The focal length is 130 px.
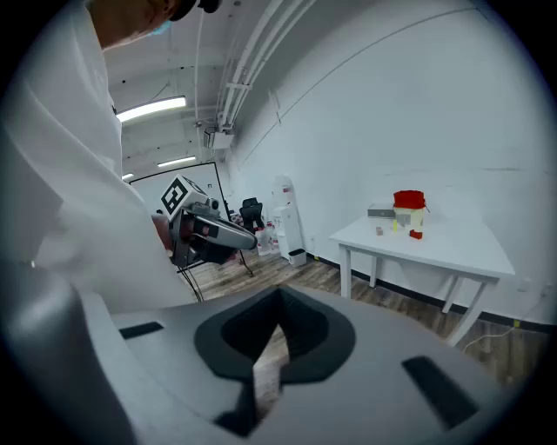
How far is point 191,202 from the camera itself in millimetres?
197

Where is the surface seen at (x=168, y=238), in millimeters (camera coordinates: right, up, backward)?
(-214, -33, -213)

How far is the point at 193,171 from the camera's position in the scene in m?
1.548

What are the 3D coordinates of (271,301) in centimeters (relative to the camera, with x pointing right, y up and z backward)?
(-0.4, -6.0, -9.0)

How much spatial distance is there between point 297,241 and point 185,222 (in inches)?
74.49

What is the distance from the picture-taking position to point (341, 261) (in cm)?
75.3

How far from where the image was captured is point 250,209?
2.626 meters

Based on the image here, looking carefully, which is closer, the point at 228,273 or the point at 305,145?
the point at 305,145

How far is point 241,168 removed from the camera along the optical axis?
351.4 centimetres

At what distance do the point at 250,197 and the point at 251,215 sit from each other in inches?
38.35

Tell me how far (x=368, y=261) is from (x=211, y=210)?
1.423 m

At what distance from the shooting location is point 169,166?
11.140ft

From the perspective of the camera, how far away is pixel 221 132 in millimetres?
2717

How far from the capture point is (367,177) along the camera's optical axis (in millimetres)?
956

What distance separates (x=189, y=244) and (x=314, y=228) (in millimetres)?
1673

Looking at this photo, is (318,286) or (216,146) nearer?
(318,286)

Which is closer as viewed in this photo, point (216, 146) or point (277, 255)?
point (277, 255)

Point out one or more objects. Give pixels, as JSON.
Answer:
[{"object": "water dispenser", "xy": [285, 217]}]
